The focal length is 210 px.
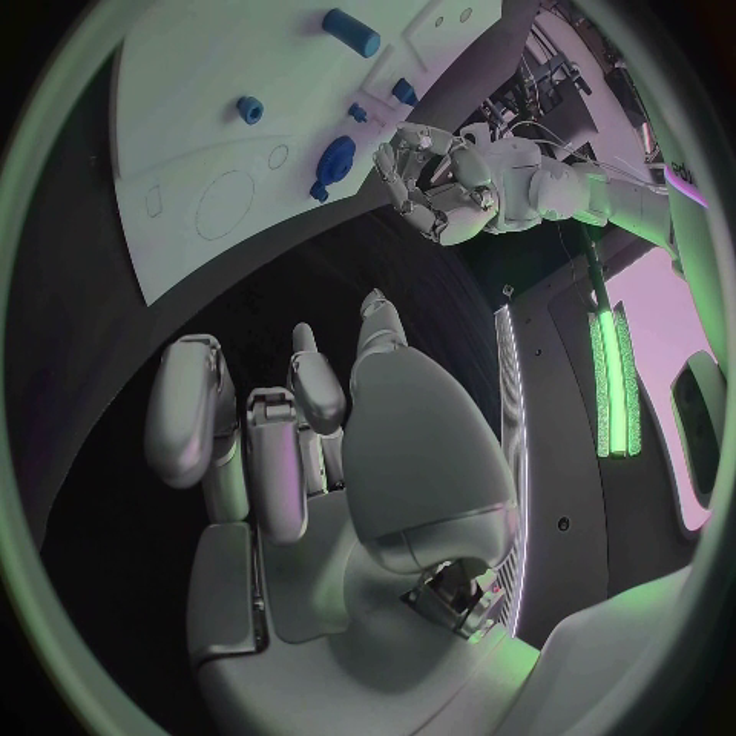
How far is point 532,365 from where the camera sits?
5.124 ft

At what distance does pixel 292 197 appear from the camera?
22.0cm

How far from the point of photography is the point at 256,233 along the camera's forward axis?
0.233 metres

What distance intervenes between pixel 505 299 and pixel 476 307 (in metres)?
0.791

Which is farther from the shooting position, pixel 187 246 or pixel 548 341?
pixel 548 341

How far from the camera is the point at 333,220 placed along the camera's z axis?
41.8cm

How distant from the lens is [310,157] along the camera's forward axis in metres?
0.184

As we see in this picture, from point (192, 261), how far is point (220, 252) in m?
0.036

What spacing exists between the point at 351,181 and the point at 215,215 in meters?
0.263

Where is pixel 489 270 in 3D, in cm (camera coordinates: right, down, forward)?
(169.9, -103.3, 234.1)

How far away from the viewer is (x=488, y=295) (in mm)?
2506

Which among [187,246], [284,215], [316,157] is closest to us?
[187,246]

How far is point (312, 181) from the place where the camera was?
226 mm

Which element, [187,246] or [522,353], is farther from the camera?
[522,353]

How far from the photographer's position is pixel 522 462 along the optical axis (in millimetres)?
1181

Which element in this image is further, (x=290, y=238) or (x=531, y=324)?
(x=531, y=324)

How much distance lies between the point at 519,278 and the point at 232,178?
311.4 centimetres

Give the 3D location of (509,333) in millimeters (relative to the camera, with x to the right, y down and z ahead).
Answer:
(1750, -322, 2082)

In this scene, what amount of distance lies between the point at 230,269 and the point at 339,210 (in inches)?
10.51

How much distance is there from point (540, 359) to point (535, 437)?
680 millimetres

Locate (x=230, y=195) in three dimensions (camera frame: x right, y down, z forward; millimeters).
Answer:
(-118, -123, 138)

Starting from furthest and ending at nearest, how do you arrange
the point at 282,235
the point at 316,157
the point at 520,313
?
the point at 520,313, the point at 282,235, the point at 316,157

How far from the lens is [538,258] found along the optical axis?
1.922 meters
